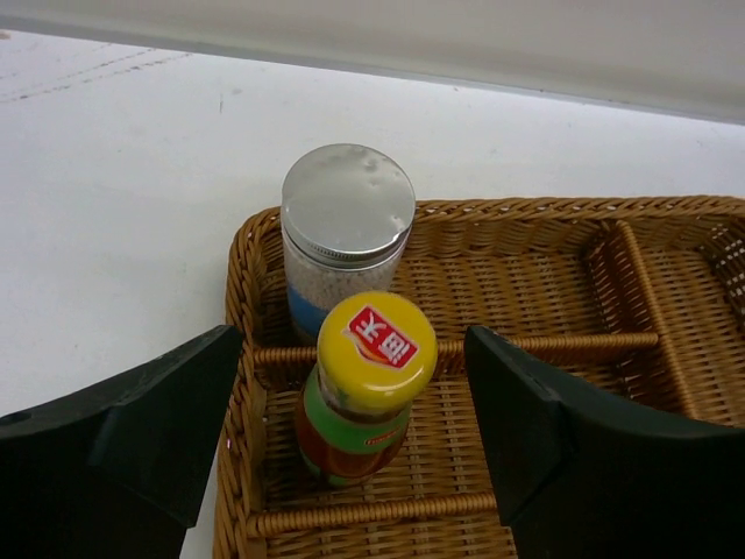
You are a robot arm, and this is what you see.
The lateral offset of the tray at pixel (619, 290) from the gripper fingertips is 19.0 centimeters to the right.
The jar at pixel (347, 197) is at a depth of 19.0 centimeters.
The approach depth from the fingertips to the tray is about 12.3 centimeters.
Taken left-right from the claw, the jar at pixel (347, 197) is located 0.2 centimeters to the left.
